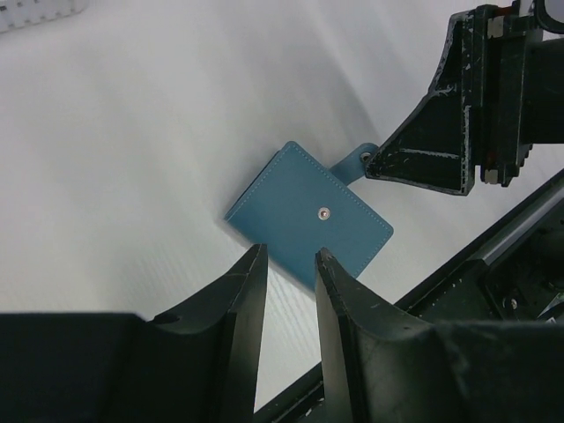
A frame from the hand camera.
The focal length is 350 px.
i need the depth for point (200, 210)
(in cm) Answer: 25.0 centimetres
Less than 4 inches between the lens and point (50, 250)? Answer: no
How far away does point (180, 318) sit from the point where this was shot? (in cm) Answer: 7.2 centimetres
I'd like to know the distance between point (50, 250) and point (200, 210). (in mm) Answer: 96 millimetres
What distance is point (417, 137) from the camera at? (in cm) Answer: 23.2 centimetres
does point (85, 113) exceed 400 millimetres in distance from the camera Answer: no
